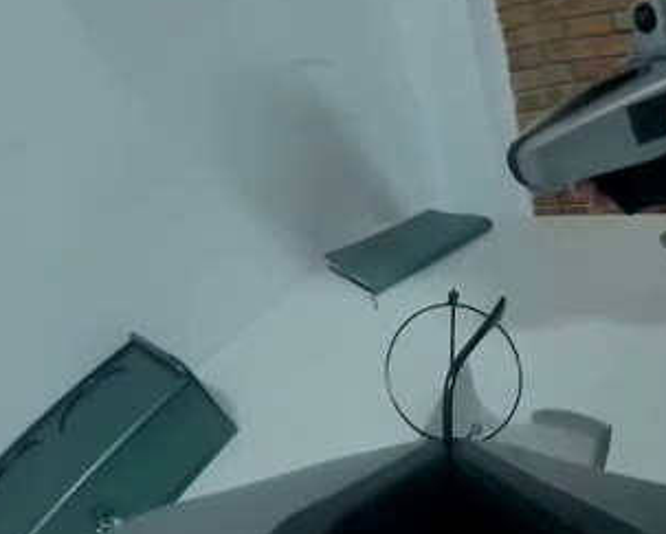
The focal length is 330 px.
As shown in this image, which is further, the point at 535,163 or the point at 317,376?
the point at 317,376

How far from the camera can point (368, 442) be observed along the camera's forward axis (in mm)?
227

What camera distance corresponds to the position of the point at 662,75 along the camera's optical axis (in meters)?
0.087

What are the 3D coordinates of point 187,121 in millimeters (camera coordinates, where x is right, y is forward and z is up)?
(-186, 408, 175)

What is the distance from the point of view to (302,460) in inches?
9.39

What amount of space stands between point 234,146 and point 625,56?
3.143ft

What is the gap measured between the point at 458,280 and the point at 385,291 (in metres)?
0.094

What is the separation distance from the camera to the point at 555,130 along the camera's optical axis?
0.124 meters

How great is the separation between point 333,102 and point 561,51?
0.679 meters

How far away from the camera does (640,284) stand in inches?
9.23

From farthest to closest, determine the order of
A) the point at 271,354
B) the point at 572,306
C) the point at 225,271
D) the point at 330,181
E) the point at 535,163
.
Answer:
1. the point at 330,181
2. the point at 225,271
3. the point at 271,354
4. the point at 572,306
5. the point at 535,163

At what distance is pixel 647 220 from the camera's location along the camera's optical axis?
0.323 meters

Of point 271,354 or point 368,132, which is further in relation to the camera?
point 368,132

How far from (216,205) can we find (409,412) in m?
0.348

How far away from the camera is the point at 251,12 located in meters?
0.447

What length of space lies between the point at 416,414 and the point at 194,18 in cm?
52.5

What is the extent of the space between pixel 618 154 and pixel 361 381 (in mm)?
261

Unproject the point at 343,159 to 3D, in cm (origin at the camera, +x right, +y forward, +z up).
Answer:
(1.4, 60.6, 19.7)

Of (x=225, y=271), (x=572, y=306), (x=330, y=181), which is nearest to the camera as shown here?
(x=572, y=306)

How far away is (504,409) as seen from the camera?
198 millimetres

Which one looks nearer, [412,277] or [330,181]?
[412,277]

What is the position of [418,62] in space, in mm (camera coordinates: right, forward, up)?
(187, 754, 525)

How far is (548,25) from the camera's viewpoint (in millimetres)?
660
